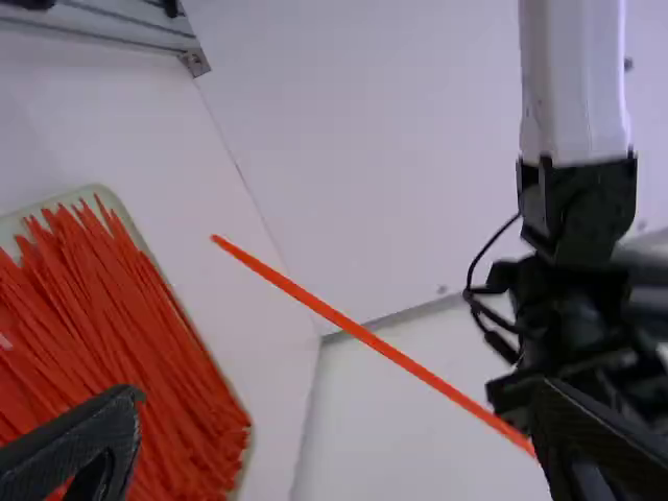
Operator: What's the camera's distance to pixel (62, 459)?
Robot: roughly 6.9 cm
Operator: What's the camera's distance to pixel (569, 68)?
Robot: roughly 25.1 cm
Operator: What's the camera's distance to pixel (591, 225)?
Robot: roughly 26.9 cm
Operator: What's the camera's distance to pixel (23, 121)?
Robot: roughly 37.1 cm
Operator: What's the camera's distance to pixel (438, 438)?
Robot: roughly 62.9 cm
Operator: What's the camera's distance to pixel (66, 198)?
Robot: roughly 38.7 cm
